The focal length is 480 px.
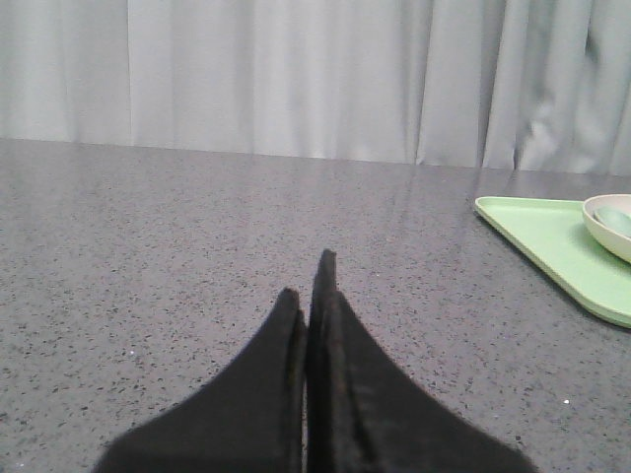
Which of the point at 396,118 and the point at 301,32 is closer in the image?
the point at 301,32

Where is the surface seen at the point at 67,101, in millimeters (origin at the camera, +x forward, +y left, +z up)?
(702, 358, 164)

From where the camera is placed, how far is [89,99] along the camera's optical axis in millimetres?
702

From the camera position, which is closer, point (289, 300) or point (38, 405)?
point (289, 300)

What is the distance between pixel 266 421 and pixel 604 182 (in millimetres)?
816

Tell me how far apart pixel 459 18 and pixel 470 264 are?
1.446 feet

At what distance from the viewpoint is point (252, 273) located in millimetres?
364

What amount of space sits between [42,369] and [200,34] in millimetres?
548

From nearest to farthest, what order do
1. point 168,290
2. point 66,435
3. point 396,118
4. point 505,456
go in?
point 505,456 < point 66,435 < point 168,290 < point 396,118

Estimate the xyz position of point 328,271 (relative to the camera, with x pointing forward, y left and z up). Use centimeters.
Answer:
(12.8, -0.3, -1.5)

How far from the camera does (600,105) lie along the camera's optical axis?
766 mm

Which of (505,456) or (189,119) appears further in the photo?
(189,119)

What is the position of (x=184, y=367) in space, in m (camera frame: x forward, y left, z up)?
(0.256, 0.069, -0.080)

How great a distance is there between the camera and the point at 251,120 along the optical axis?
0.730 m

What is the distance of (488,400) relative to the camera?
9.81 inches

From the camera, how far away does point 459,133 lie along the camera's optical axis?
0.761m

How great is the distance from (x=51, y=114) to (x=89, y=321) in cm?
53.0

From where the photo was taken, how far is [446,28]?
70.0 centimetres

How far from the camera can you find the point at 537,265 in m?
0.416

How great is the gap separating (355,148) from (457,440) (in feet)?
2.338

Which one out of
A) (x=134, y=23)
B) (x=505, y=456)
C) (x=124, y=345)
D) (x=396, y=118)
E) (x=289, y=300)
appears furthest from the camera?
(x=396, y=118)

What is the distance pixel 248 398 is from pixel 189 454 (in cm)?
1.7

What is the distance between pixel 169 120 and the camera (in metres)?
0.719
